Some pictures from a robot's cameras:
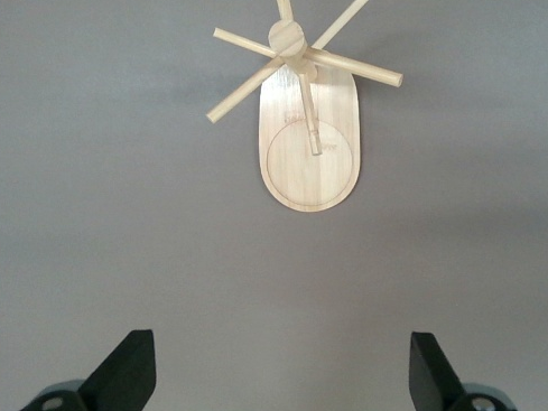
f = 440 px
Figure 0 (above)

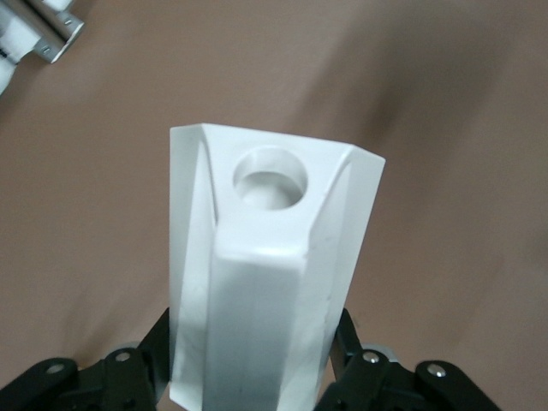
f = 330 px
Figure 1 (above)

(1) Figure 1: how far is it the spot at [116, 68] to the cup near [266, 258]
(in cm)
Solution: My estimate is 57.0 cm.
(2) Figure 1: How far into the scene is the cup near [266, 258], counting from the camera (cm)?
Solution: The cup near [266, 258] sits about 10.3 cm away.
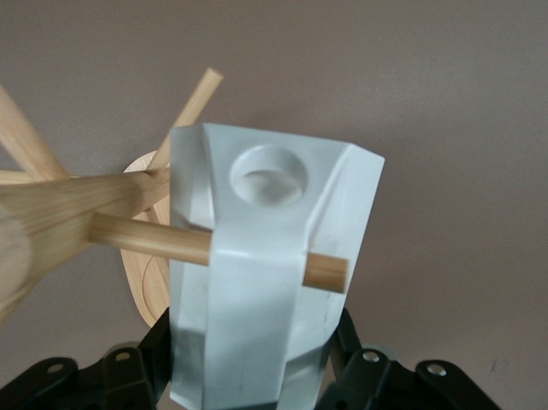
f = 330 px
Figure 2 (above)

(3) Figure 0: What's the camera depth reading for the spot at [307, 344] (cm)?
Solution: The spot at [307, 344] sits about 66.6 cm away.
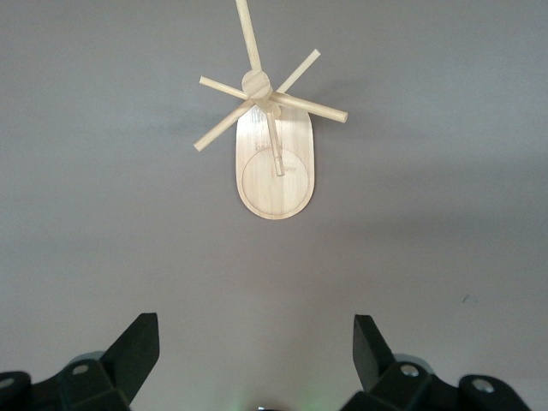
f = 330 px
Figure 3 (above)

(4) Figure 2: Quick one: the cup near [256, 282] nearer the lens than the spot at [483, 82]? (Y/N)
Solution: Y
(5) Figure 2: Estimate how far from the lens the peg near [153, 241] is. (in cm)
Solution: I'd say 9.7 cm.
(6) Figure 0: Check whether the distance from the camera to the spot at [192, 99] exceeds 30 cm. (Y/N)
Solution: Y
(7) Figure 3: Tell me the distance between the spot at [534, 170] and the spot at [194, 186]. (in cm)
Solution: Approximately 60.2 cm.
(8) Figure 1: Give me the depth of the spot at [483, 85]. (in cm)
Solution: 59.4 cm from the camera.
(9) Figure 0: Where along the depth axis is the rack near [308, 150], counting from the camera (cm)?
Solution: Estimated at 59.2 cm.
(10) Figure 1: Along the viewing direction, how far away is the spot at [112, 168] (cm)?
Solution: Maybe 53.7 cm.
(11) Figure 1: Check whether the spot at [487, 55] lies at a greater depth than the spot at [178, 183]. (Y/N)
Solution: Y
